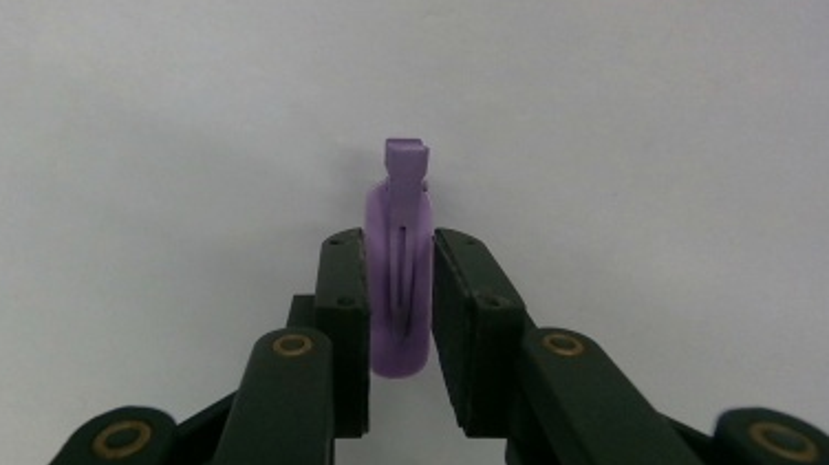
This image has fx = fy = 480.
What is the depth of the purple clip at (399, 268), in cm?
9.9
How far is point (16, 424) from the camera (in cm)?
13.4
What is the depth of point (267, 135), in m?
0.121
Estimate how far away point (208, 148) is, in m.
0.122
